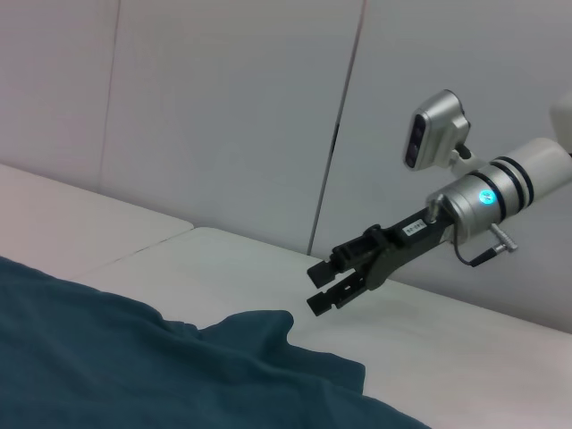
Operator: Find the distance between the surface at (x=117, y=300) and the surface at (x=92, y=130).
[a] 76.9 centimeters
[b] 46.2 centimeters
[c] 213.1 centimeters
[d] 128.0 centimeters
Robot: [b]
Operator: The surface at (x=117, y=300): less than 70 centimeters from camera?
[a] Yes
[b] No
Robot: [a]
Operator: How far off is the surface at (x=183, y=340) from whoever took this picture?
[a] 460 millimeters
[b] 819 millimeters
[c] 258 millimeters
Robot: [a]
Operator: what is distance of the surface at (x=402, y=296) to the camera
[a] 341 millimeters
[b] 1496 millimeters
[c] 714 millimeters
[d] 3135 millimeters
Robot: [c]
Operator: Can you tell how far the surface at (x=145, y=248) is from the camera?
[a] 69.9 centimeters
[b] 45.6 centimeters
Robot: [a]
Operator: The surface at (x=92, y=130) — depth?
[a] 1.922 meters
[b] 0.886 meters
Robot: [b]
